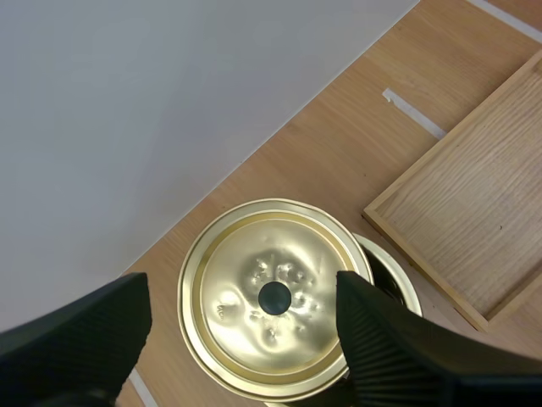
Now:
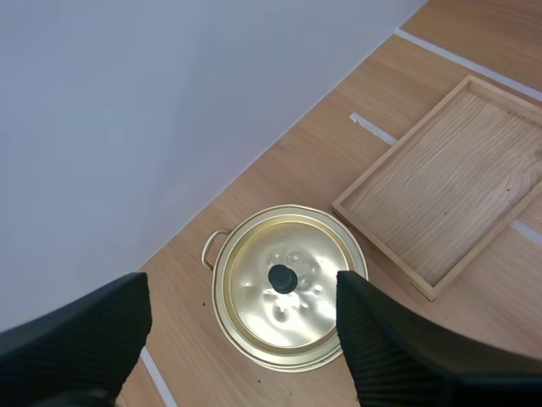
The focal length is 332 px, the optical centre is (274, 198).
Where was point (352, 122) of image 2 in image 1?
[386, 101]
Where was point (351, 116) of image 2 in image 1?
[385, 93]
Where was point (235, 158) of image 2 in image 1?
[241, 142]
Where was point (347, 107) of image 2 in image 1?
[379, 80]
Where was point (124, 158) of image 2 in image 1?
[99, 156]
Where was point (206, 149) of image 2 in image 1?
[207, 135]
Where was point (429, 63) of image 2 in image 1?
[485, 29]
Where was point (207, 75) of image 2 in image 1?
[219, 38]
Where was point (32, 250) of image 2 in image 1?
out of view
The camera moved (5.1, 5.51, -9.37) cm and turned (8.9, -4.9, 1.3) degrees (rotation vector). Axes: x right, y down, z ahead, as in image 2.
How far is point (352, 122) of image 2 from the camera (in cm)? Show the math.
In image 1: (386, 101)
Lens distortion: small
With the camera's turn undone = (386, 101) rotated by (-8.9, 4.9, -1.3) degrees = (413, 150)
Disparity in x = 413 - 352 = 61 px
Pixels from centre = 413 - 274 = 139 px
Depth = (focal length · move right - pixels from centre · move ahead) / disparity = (332 · 5.1 - 139 · (-9.37)) / 61 = (1693.2 - (-1302.43)) / 61 = 2995.63 / 61 = 49.1 cm
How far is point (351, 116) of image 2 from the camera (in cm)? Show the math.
In image 1: (385, 93)
Lens distortion: small
With the camera's turn undone = (385, 93) rotated by (-8.9, 4.9, -1.3) degrees = (411, 142)
Disparity in x = 411 - 351 = 60 px
Pixels from centre = 411 - 274 = 137 px
Depth = (focal length · move right - pixels from centre · move ahead) / disparity = (332 · 5.1 - 137 · (-9.37)) / 60 = (1693.2 - (-1283.69)) / 60 = 2976.89 / 60 = 49.6 cm
